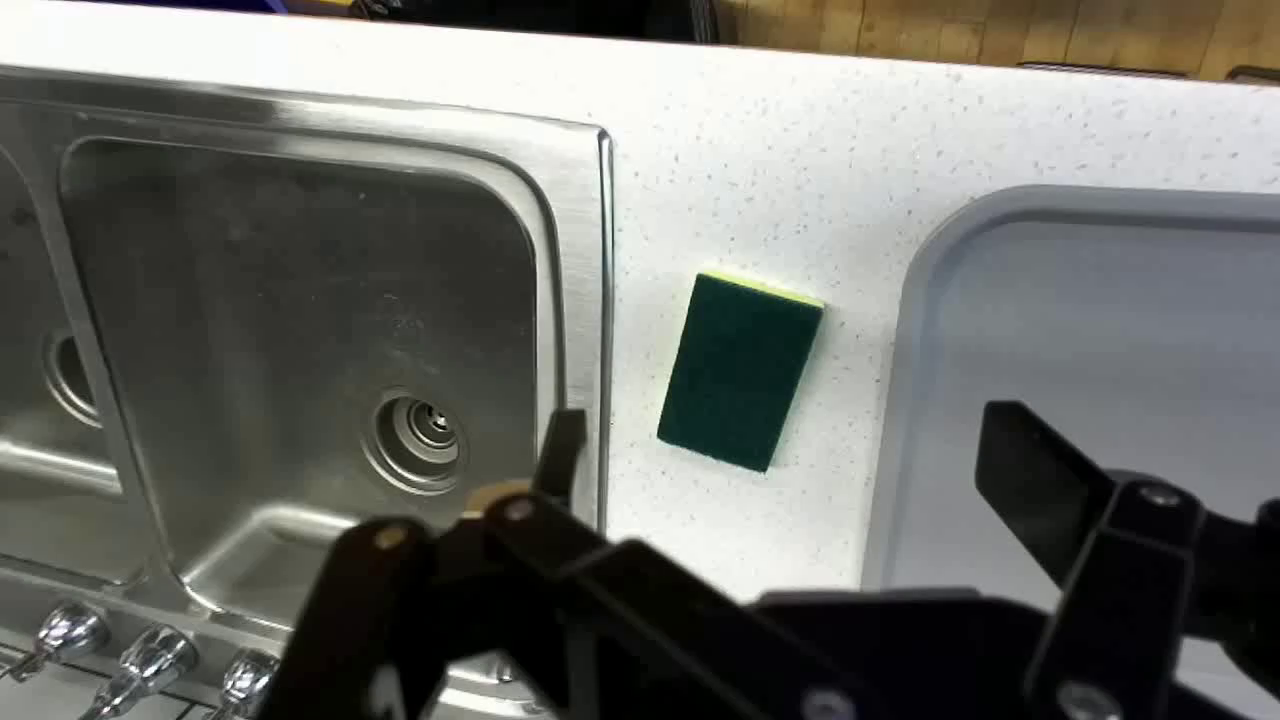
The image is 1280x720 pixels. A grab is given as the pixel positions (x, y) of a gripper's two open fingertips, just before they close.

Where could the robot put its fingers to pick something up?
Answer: [[663, 346], [812, 392]]

